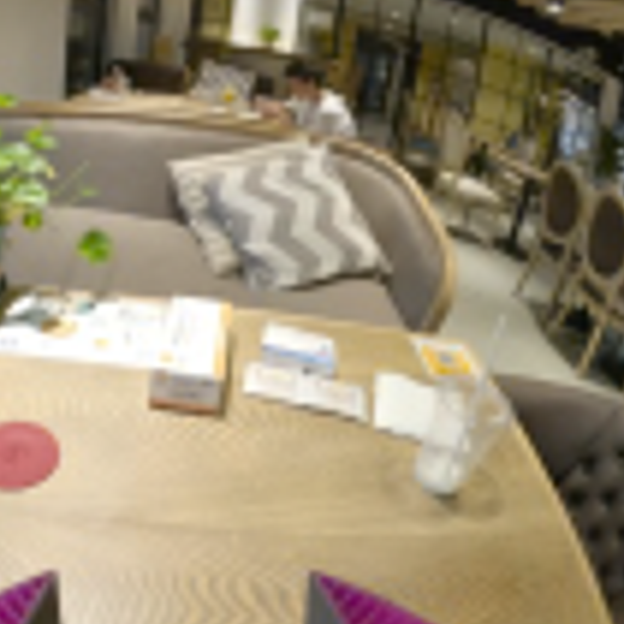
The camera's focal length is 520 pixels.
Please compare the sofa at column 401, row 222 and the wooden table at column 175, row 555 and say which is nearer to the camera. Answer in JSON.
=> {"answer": "wooden table"}
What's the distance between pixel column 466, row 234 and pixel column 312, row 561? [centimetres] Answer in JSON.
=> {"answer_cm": 420.4}
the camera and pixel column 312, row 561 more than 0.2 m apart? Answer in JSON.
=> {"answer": true}
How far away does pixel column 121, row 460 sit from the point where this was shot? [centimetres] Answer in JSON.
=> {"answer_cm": 44.8}
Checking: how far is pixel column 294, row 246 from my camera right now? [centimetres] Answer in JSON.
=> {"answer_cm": 135.7}
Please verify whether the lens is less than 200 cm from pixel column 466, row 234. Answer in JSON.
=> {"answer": false}
